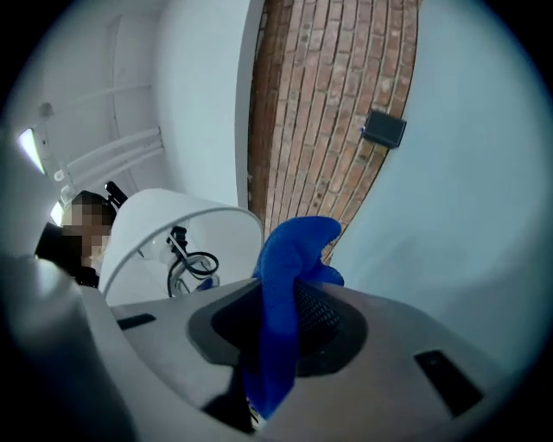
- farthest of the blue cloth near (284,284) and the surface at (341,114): surface at (341,114)
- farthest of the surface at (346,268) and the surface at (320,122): surface at (320,122)
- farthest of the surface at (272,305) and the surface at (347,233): surface at (347,233)
